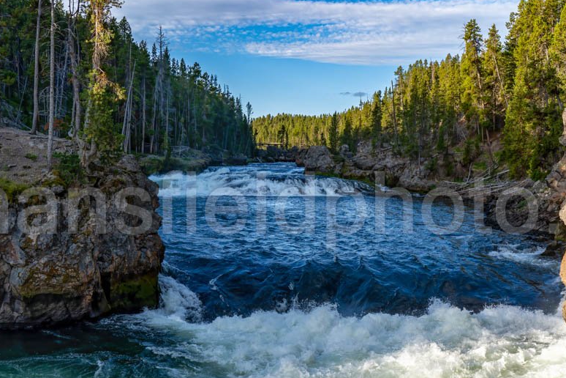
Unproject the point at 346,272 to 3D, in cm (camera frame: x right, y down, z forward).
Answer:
(325, 421, 2199)

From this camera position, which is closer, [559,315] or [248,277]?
[559,315]

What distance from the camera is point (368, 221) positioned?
37285 millimetres

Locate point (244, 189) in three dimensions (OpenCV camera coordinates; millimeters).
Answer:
(-4513, 111, 52656)

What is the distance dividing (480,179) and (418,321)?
128 feet

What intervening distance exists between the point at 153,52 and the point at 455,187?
2241 inches

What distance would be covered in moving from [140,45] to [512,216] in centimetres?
6211

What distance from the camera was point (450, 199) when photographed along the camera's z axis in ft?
165

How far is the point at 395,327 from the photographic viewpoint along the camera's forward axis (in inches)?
619

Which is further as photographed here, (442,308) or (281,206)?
(281,206)

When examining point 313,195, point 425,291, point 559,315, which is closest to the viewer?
point 559,315

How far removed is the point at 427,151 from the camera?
73390 millimetres

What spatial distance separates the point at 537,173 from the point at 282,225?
22529 mm

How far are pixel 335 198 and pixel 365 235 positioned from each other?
20841mm

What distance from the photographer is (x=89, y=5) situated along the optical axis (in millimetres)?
25665

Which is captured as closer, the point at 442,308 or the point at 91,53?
the point at 442,308

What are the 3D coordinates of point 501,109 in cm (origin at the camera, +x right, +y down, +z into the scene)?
(3089, -1113, 6189)

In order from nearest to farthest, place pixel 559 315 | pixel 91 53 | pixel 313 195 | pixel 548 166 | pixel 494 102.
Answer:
pixel 559 315 → pixel 91 53 → pixel 548 166 → pixel 313 195 → pixel 494 102

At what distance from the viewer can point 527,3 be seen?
6529 cm

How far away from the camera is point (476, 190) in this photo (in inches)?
1862

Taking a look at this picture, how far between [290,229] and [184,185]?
2433cm

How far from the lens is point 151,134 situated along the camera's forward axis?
2778 inches

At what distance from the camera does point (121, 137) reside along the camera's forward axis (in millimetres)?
18586
